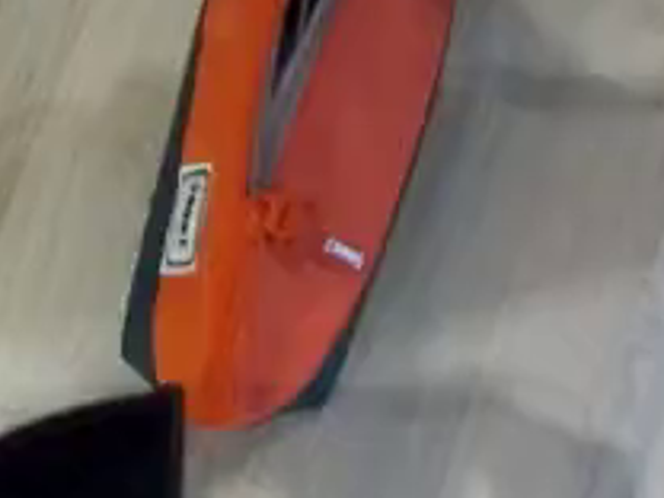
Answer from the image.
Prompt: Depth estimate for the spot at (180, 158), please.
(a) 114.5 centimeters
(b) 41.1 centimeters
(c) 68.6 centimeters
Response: b

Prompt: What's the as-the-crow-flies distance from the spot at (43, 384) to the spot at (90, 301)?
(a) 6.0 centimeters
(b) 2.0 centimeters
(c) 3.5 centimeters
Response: c

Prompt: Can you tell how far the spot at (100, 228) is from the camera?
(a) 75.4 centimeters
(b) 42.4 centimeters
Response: b

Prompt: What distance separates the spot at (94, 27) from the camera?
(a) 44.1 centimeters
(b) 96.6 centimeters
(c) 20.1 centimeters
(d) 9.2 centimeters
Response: a

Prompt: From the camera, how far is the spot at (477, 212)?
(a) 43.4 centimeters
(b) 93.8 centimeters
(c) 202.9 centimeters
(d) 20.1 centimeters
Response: a

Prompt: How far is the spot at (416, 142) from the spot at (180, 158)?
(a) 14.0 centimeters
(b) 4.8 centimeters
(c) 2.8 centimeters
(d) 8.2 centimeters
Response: d

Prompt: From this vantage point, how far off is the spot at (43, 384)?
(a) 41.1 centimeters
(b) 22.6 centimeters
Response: a

